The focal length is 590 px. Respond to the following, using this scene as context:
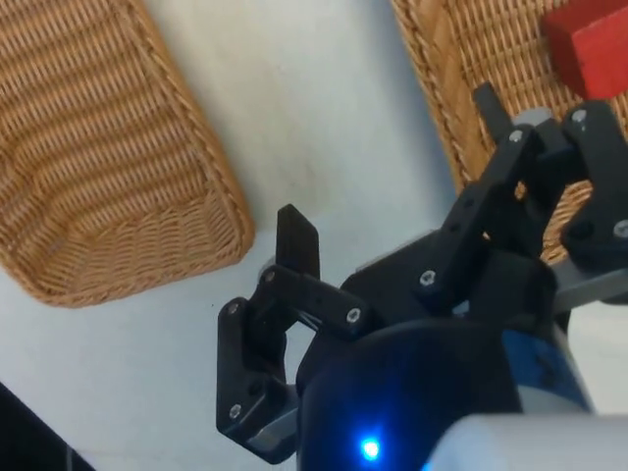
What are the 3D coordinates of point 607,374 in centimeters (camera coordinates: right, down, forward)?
(29.1, 12.8, 60.0)

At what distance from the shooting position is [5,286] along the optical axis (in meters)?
0.55

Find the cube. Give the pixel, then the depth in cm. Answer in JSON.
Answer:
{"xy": [593, 44], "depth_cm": 34.5}

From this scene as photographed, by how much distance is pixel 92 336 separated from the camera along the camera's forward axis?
58.8 cm

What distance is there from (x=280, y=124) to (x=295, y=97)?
0.079ft

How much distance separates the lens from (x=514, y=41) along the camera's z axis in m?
0.40

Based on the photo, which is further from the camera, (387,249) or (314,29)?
(387,249)

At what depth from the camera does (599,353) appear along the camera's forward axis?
0.58 m

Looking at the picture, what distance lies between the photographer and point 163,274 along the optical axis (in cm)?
45.7

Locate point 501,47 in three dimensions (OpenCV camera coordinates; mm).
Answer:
(125, -133, 404)

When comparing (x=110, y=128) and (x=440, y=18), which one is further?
(x=110, y=128)

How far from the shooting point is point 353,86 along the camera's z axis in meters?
0.43

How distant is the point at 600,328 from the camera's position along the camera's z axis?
1.855ft

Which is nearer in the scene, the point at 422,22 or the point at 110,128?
the point at 422,22

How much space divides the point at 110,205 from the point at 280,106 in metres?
0.16

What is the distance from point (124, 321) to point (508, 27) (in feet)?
1.37

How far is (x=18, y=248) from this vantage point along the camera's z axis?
1.520 feet

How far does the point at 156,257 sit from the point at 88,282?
0.199 ft
